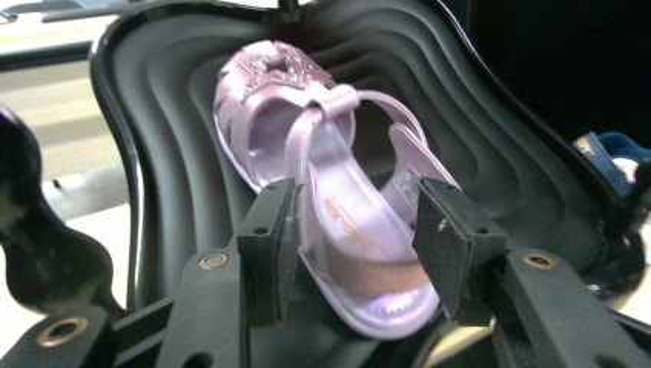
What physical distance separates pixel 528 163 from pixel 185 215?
218 mm

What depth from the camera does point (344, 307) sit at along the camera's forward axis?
14.0 centimetres

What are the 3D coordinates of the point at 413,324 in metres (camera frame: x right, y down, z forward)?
(0.037, 0.060, 0.142)

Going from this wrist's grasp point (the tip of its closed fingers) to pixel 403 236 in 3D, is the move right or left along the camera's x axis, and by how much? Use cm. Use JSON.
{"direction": "right", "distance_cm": 2.6}

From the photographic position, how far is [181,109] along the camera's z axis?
211 mm

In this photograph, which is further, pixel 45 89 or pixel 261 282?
pixel 45 89

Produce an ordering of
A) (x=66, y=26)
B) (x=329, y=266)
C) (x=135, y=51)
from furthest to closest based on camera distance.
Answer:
(x=66, y=26), (x=135, y=51), (x=329, y=266)

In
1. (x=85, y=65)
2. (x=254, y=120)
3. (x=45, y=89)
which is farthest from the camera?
(x=45, y=89)

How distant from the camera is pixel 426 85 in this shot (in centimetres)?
25.1

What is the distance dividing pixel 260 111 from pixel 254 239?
0.108m

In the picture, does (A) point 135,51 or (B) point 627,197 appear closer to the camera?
(B) point 627,197

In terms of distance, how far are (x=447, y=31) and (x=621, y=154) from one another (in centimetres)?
19.9

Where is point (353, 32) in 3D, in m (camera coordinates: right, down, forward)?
(0.023, -0.122, 0.268)

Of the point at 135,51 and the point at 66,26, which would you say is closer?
the point at 135,51

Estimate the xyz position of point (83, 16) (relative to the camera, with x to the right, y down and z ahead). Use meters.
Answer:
(-0.917, -0.637, 1.251)

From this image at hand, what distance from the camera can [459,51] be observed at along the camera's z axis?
26.8cm

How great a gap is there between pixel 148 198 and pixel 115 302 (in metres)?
0.125

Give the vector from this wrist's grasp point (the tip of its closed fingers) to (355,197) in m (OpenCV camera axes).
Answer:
(0.005, -0.001, 0.055)

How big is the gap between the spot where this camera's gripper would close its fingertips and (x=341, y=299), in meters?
0.050

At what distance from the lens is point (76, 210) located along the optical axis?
1451mm

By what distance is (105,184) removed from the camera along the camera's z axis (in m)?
1.606

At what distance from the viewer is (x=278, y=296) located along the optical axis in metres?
0.076

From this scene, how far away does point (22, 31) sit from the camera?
40.33 inches

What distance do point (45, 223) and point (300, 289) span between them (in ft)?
0.379

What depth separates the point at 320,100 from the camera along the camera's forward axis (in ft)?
0.355

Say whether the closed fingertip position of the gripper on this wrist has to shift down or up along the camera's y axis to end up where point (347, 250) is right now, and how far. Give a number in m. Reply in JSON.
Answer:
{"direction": "down", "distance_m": 0.022}

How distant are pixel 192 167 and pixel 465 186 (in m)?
0.166
